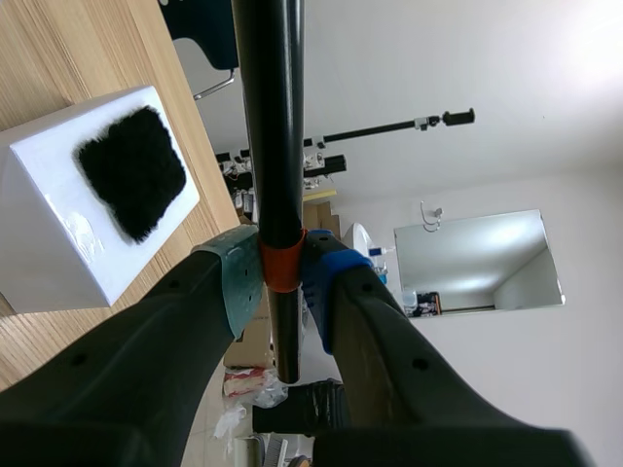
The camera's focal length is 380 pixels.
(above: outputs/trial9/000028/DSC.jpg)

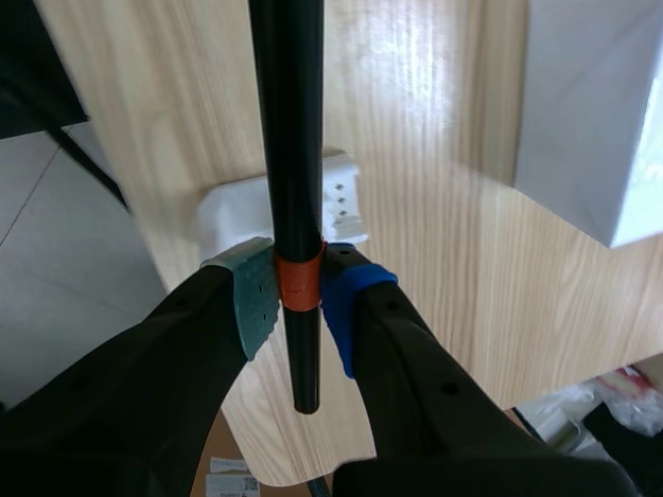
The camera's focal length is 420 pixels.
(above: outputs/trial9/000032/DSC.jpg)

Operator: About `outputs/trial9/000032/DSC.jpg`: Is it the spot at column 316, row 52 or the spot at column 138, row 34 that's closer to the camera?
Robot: the spot at column 316, row 52
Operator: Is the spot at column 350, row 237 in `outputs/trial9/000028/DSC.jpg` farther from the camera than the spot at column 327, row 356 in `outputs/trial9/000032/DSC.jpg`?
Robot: yes
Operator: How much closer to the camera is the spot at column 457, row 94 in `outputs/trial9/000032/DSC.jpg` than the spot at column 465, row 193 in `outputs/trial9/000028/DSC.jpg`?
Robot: 2.38m
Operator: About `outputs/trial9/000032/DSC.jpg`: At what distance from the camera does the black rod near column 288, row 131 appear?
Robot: 0.09m
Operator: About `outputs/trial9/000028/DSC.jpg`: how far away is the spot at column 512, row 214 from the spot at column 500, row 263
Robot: 0.34m
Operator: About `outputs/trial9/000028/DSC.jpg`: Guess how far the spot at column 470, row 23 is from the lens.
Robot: 1.49m
